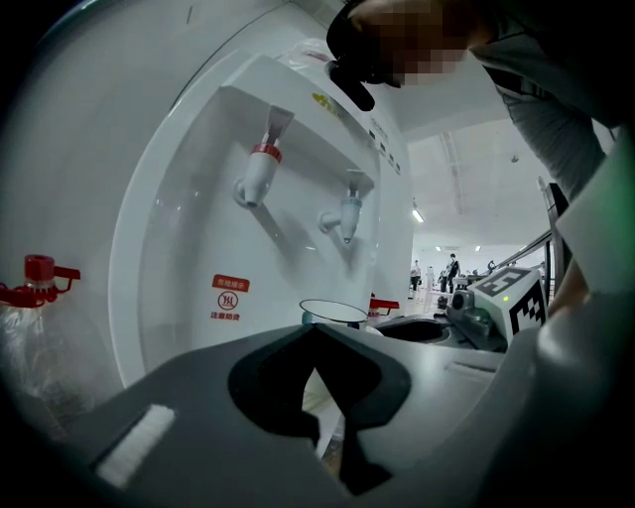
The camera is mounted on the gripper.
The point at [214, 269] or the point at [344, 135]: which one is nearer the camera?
I'd say the point at [214, 269].

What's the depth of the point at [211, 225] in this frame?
4.5 inches.

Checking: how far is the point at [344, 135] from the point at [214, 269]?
Around 8.9 inches, point to point.

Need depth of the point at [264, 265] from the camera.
Approximately 5.9 inches.

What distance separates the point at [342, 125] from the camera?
Its depth is about 6.8 inches.

